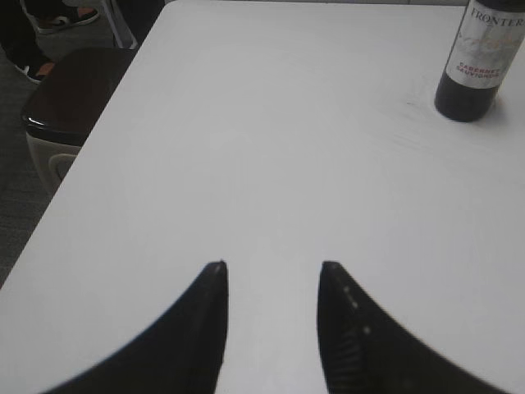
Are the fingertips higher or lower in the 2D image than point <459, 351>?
higher
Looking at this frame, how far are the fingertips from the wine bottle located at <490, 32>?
approximately 14.4 in
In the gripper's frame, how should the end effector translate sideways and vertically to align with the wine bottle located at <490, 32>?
right: 7.9 in, up: 2.9 in
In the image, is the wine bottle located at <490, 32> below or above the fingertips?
above
